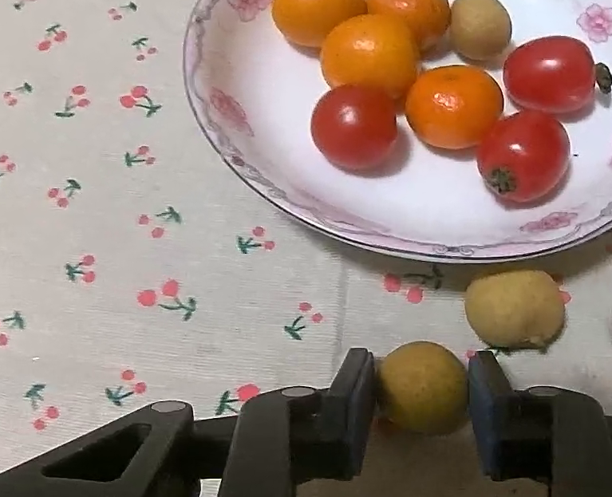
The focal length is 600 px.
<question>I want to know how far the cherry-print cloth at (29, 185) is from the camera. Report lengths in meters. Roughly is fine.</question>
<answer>0.21 meters</answer>
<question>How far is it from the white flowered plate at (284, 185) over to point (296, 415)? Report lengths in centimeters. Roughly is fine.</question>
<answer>9 centimeters</answer>
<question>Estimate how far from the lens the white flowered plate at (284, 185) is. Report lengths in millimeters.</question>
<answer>184 millimeters</answer>
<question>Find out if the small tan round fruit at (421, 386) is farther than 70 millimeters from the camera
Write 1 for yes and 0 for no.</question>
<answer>1</answer>
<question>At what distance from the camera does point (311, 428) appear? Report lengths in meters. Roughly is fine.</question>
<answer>0.11 meters</answer>
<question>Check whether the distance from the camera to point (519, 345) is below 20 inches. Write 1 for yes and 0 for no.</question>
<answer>1</answer>
